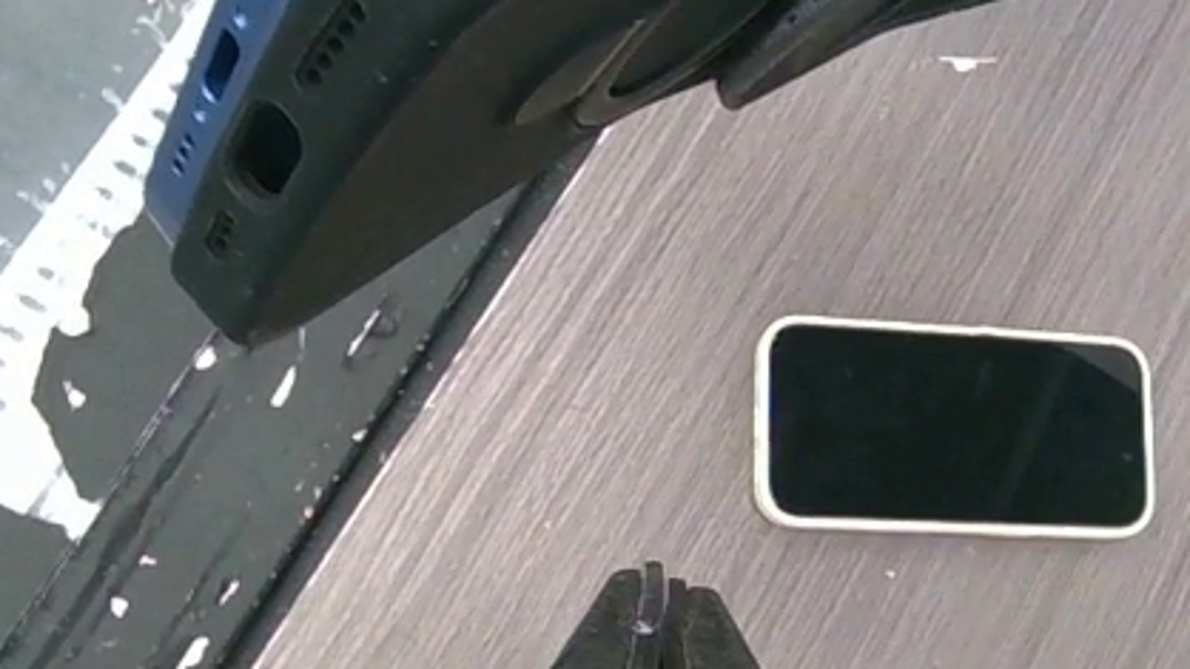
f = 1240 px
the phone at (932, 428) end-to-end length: 151 millimetres.
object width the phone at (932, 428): 75 millimetres.
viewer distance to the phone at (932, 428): 447 millimetres.
